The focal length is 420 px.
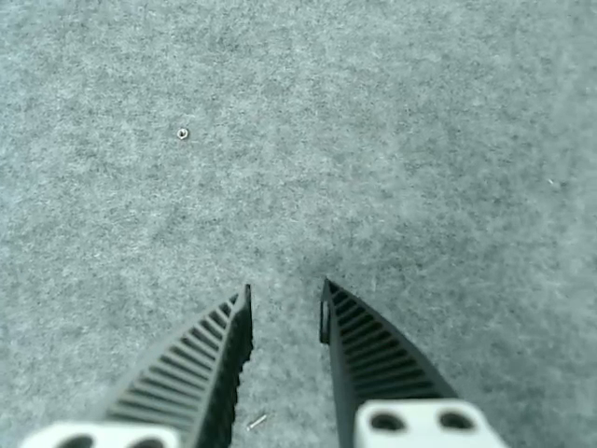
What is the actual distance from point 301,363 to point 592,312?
0.381ft

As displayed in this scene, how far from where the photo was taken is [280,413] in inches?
6.48

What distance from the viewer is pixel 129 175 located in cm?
17.7

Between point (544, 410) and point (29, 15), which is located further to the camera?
point (29, 15)

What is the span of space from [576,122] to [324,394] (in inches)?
5.97

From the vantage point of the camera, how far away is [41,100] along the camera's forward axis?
183 millimetres

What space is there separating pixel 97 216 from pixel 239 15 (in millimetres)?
106

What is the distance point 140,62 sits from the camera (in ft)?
0.605

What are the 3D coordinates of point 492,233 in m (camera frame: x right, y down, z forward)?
(0.080, 0.005, 0.171)

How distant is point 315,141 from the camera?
0.583ft

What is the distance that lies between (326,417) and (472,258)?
0.085 m

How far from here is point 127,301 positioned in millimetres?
170

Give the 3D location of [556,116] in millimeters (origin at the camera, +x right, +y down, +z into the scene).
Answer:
(109, -44, 176)

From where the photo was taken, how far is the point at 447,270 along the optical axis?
0.170m

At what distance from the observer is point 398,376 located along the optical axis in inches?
3.49

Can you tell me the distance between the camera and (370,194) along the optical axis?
17.5 cm

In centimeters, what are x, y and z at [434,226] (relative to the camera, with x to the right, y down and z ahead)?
(5.6, 0.2, 17.2)

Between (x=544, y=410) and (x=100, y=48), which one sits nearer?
(x=544, y=410)

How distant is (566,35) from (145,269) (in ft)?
0.667

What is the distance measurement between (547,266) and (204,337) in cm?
14.0
